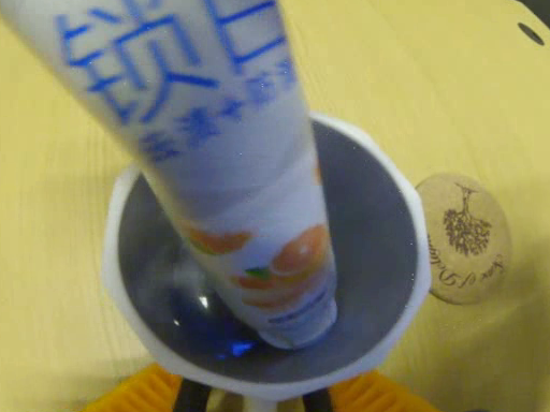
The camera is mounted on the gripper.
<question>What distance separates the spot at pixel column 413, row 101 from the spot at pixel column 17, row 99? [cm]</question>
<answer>I'd say 32.3 centimeters.</answer>
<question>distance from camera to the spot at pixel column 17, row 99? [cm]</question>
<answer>Somewhere near 20.5 centimeters.</answer>
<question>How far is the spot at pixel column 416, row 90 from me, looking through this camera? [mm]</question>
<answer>Its depth is about 264 millimeters.</answer>
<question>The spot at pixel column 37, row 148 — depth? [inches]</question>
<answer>Depth: 7.7 inches.</answer>
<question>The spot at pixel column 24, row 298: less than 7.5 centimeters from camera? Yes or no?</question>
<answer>No</answer>
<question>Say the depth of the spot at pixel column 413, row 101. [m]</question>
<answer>The camera is 0.258 meters from the spot at pixel column 413, row 101.</answer>
